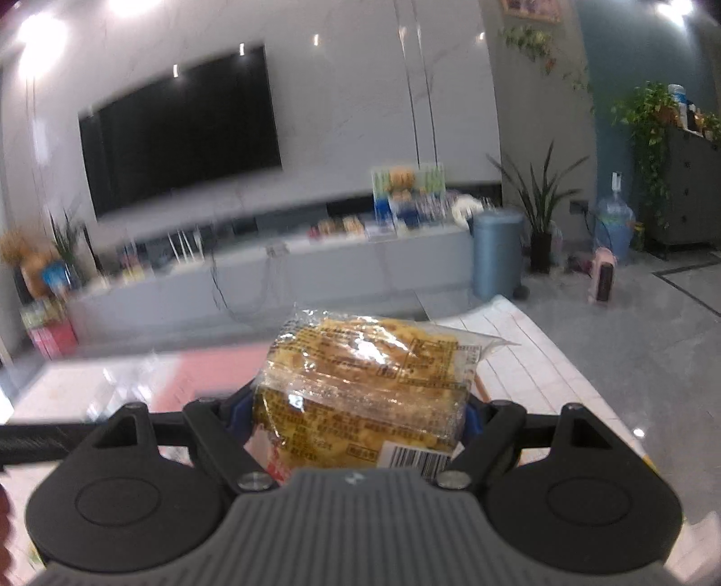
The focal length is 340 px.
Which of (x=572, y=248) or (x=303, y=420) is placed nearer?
(x=303, y=420)

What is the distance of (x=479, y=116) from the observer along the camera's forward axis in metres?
1.518

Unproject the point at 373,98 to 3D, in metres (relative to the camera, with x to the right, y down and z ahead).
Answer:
(0.085, -1.020, 1.469)

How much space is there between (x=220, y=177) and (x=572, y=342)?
173.6 cm

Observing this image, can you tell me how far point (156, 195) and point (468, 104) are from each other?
1725 mm

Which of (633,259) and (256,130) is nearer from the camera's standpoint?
(256,130)

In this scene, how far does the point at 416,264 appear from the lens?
62.10 inches

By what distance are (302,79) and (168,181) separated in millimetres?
862

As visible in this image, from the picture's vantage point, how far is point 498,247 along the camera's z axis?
1.350 meters

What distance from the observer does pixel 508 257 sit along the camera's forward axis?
136.0cm

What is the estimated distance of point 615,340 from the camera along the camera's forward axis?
103.7 centimetres

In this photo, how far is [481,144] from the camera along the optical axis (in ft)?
5.207

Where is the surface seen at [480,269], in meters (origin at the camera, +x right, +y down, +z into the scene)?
(0.562, -0.154, 1.466)

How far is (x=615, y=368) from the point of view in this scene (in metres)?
0.906

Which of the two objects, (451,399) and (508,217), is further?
(508,217)

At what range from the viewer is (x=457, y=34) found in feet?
4.303

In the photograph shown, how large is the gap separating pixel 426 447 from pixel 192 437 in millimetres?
70
